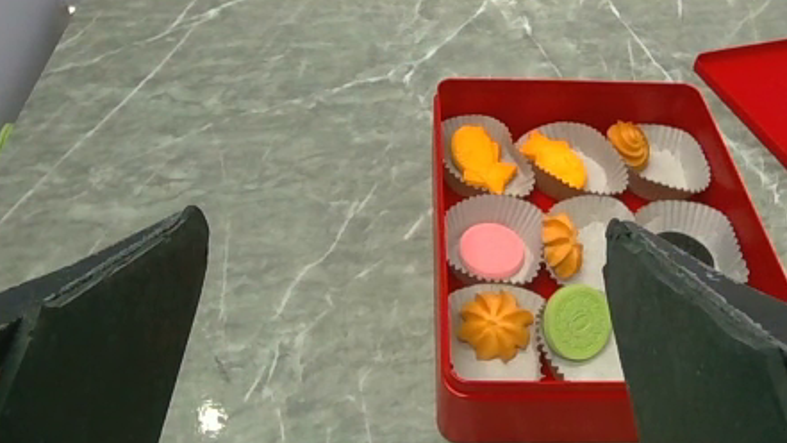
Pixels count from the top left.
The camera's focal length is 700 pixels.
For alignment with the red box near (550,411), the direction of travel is right.
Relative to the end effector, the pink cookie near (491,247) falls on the right.
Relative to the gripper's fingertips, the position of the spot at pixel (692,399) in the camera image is lower.
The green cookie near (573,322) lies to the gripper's right.
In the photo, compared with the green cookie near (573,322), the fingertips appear higher.
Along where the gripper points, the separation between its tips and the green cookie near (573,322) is 0.105 m.
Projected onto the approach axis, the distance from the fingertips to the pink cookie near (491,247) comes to 0.169 m.
